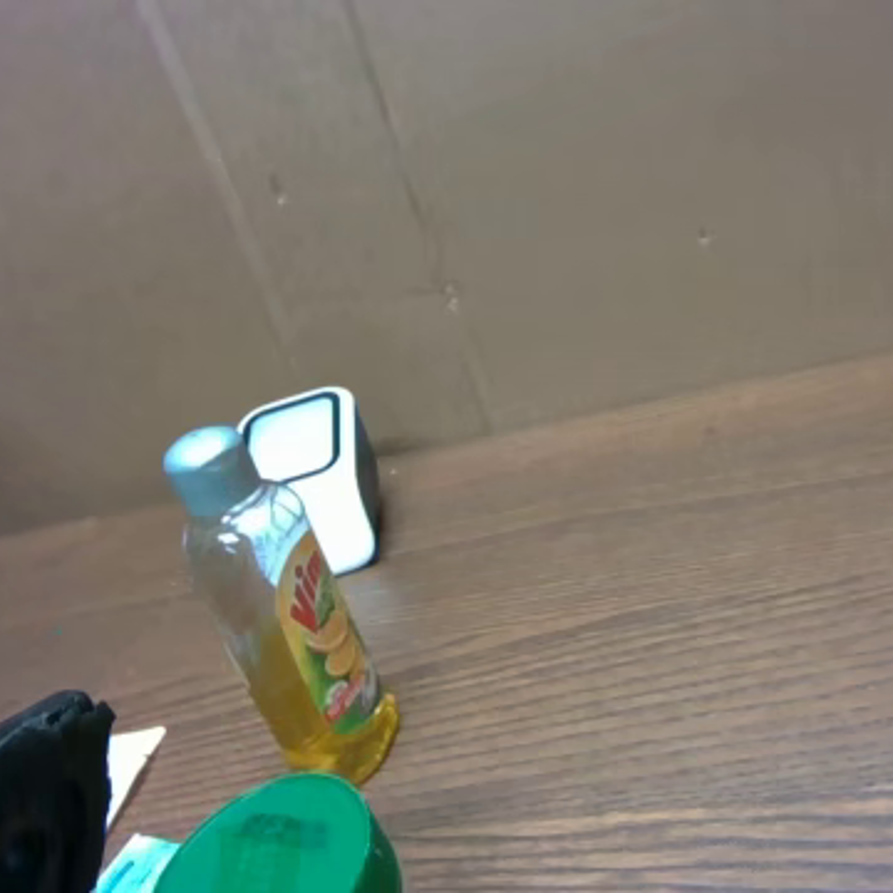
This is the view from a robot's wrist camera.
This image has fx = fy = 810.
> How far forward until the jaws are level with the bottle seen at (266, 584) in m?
0.191 m
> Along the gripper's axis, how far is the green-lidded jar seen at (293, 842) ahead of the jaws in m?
0.087 m
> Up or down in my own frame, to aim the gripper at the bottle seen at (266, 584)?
down
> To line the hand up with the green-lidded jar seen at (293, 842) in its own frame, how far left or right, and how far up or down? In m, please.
left by 0.068 m, down by 0.126 m
